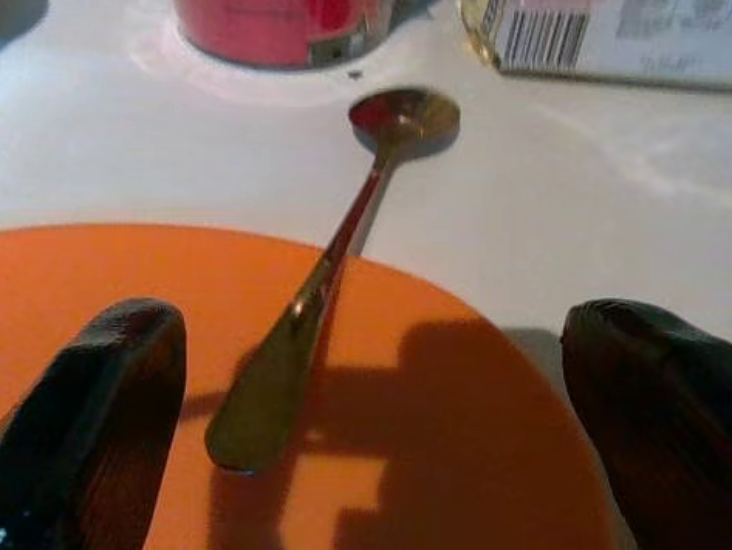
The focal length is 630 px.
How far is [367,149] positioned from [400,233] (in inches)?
1.77

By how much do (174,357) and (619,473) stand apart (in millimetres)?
65

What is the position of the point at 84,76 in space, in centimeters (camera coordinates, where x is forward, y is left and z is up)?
(25.2, 11.7, 8.2)

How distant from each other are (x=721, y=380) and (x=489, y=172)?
159mm

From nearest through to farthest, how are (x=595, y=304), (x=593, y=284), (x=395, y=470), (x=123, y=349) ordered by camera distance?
(x=123, y=349) < (x=595, y=304) < (x=395, y=470) < (x=593, y=284)

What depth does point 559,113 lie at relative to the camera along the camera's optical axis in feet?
0.82

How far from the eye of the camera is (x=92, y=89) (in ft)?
0.81

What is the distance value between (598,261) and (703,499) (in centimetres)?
13.6

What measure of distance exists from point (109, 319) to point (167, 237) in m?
0.10

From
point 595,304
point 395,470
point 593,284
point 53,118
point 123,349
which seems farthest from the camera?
point 53,118

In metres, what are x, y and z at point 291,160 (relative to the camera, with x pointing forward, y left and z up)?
(0.223, 0.027, 0.041)

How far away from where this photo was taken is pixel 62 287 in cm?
16.1

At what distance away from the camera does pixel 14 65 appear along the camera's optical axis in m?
0.26

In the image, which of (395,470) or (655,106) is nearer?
(395,470)

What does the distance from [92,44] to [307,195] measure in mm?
139

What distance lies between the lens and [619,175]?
8.99 inches

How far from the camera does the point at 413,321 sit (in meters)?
0.16

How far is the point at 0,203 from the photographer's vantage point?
0.20 metres

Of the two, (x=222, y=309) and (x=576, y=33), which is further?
(x=576, y=33)

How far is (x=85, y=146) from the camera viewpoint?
8.72 inches

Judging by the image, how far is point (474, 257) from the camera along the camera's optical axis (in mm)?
194

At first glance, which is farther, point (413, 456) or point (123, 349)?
point (413, 456)

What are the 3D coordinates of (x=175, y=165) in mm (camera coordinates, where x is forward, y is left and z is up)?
(217, 67, 39)
